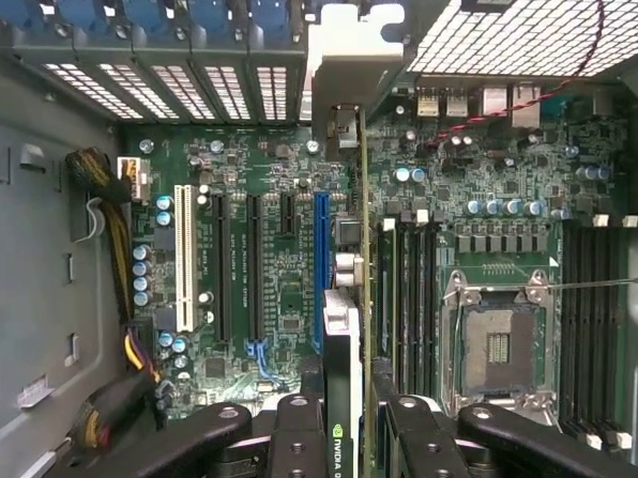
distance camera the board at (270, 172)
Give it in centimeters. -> 26.2 centimeters
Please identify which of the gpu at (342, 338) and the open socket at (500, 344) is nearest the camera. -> the gpu
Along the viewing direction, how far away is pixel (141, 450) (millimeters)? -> 84 millimeters
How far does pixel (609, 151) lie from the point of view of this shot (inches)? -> 10.9 inches
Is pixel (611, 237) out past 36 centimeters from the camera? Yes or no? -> no
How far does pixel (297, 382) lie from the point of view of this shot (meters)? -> 0.265 meters
